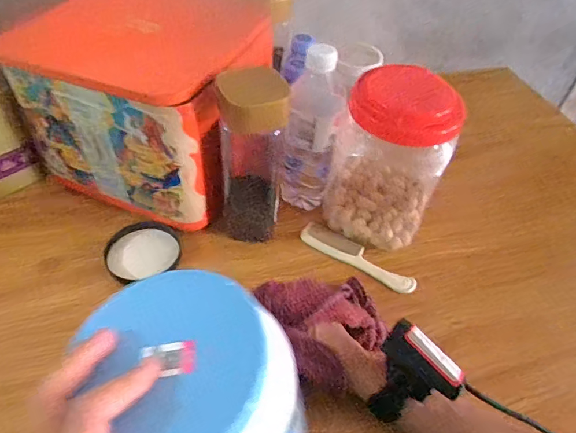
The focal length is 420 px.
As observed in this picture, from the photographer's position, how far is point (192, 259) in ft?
1.613

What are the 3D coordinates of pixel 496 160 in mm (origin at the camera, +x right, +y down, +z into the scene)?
(431, -116, 862)

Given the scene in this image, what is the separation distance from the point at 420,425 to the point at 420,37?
642mm

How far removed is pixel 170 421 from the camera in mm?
224

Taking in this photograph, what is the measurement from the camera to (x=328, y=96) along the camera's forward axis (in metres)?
0.454

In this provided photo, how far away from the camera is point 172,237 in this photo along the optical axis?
0.511 metres

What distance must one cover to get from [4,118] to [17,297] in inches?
8.09

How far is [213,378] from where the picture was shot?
0.782 ft

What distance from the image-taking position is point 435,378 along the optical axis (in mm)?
341

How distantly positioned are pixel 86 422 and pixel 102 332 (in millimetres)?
54

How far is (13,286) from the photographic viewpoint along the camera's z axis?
1.509 feet

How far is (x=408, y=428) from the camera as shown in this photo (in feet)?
1.219

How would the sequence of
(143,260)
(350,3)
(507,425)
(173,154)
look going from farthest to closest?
(350,3) > (143,260) > (173,154) > (507,425)

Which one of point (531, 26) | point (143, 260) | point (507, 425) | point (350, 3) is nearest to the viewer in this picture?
point (507, 425)

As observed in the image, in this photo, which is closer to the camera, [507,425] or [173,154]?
[507,425]

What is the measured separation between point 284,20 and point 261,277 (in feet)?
1.134

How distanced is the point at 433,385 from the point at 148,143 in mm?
342

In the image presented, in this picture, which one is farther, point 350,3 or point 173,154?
point 350,3

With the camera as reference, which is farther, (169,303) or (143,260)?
(143,260)

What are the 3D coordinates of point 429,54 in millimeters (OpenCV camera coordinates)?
(265, -302, 779)

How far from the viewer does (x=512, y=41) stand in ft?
3.090

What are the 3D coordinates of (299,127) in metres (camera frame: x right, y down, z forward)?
(0.013, -0.100, 0.471)
